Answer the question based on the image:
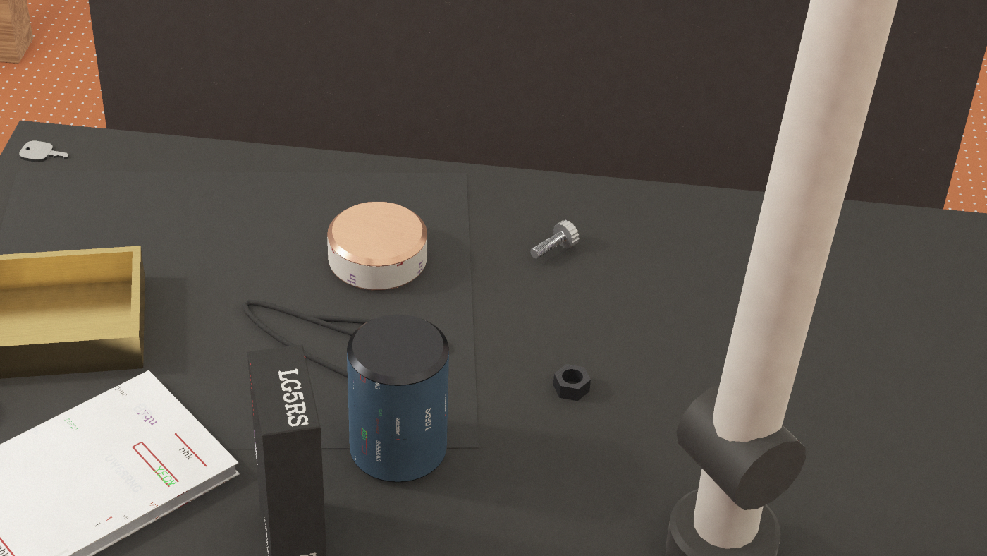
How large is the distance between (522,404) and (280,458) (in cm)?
28.6

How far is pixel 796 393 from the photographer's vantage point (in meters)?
1.36

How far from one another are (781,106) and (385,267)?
1.891 ft

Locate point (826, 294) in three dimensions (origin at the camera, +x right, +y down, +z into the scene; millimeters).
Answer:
(286, 14, 1450)

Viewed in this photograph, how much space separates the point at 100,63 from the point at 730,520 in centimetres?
99.5

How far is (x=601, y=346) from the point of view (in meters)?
1.39

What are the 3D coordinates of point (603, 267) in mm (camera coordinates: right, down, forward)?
(96, -9, 1466)

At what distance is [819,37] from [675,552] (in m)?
0.42

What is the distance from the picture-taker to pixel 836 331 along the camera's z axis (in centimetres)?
141.5

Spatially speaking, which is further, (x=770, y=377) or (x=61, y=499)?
(x=61, y=499)

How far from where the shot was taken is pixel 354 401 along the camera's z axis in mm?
1231

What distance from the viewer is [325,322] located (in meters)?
1.39

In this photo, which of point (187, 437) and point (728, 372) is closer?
point (728, 372)

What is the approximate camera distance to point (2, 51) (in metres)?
2.99

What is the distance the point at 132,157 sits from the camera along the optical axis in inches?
61.45

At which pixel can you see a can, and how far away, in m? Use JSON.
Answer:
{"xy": [377, 245], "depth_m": 1.422}

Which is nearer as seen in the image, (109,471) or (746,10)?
(109,471)

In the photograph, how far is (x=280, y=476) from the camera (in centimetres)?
111.2
